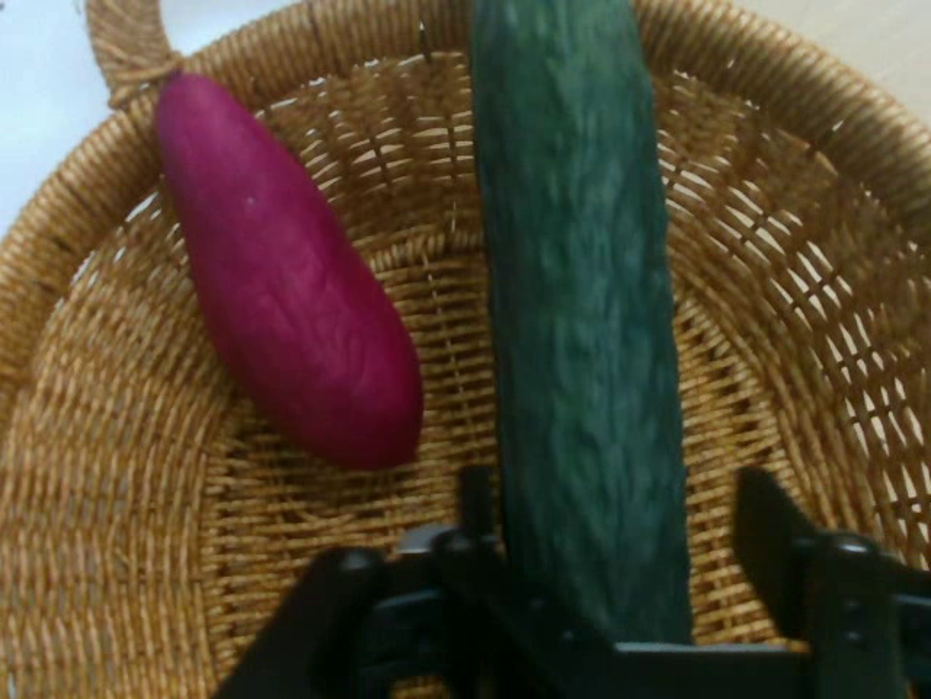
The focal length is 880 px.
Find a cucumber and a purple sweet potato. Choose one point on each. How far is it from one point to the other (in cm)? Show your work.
Cucumber: pixel (575, 291), depth ~ 16.8 cm
Purple sweet potato: pixel (284, 306), depth ~ 22.1 cm
Gap across the image ~ 6.7 cm
Depth gap = 22.1 - 16.8 = 5.3 cm
Straight-line distance = sqrt(gap across the image**2 + depth gap**2) = sqrt(6.7**2 + 5.3**2) = 8.5 cm
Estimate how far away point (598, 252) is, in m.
0.17
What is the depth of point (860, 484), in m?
0.23
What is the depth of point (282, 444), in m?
0.27
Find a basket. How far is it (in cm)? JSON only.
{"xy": [88, 481], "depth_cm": 25.6}
